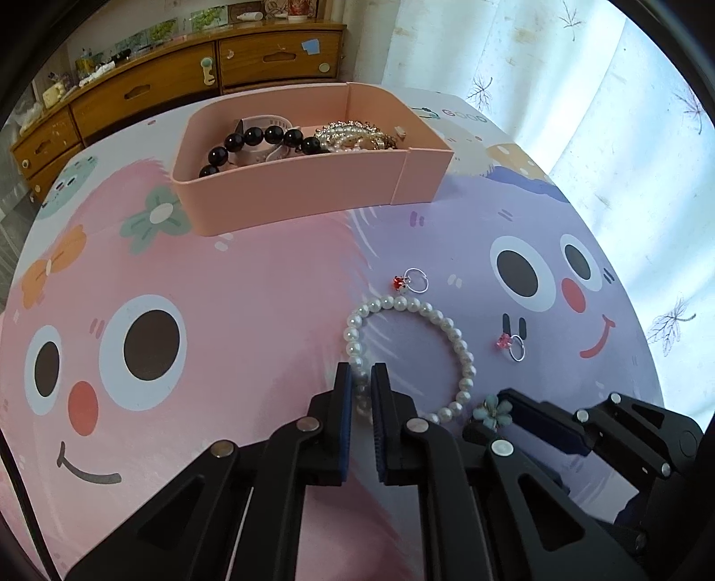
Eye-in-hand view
Question: Compute the norm of the vector from pixel 401,452 to pixel 483,408. Use centimetres. Return JSON.
Answer: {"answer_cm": 7.7}

Question: Pixel 483,408 is how far from the camera? Use centimetres. Return JSON.
Answer: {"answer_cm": 12.4}

Question: Where along the depth axis is pixel 236,363, counting from the camera? Use centimetres. Return JSON.
Answer: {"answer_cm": 12.5}

Question: Can you tell how far pixel 401,452 is from the camera? Use centimetres. Return JSON.
Answer: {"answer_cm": 7.0}

Question: How far away does pixel 441,299 sit from the point where this was shot? Use centimetres. Return JSON.
Answer: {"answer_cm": 15.8}

